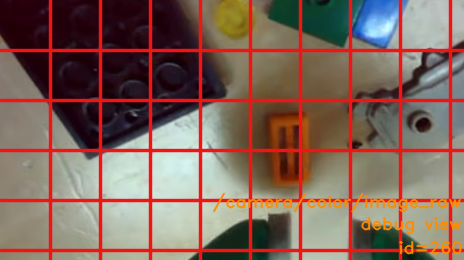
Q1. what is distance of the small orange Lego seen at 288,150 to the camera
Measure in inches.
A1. 4.4

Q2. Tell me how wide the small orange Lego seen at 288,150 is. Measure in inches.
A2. 0.5

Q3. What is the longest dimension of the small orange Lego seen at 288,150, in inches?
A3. 0.9

